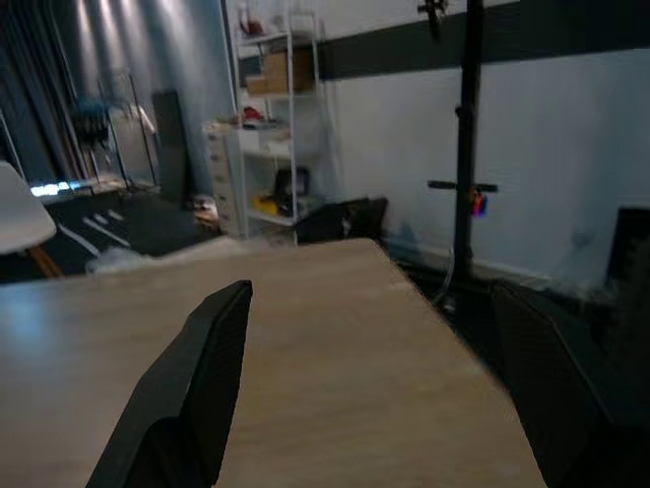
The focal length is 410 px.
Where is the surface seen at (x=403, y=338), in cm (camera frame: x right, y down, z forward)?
(7.8, 10.4, 43.8)

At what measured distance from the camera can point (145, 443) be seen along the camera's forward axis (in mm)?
62

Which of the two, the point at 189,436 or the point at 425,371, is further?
the point at 425,371

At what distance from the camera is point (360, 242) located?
700mm

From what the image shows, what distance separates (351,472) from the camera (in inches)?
11.45

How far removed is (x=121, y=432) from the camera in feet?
0.208

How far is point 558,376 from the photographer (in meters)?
0.077

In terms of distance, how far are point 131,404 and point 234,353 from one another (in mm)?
27

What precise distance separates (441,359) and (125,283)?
1.522 ft

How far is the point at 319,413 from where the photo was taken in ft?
1.136

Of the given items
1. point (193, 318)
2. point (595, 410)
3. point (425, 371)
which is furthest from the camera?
point (425, 371)

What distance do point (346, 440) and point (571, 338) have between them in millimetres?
277

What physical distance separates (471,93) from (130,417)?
1.470 m

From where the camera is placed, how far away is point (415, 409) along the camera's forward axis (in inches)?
13.49

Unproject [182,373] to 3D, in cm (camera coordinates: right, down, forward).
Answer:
(-2.5, 2.3, 7.2)

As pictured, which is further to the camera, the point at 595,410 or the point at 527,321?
the point at 527,321

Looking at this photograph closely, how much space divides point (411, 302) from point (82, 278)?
1.649 ft

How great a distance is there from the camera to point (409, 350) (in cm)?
41.9

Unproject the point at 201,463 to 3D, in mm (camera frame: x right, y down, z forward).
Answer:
(-22, 38, 71)

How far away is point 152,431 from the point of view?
6.3 cm

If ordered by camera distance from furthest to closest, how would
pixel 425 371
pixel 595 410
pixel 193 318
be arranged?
pixel 425 371 → pixel 193 318 → pixel 595 410

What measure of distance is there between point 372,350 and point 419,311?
0.092m

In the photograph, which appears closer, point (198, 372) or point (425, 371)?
point (198, 372)
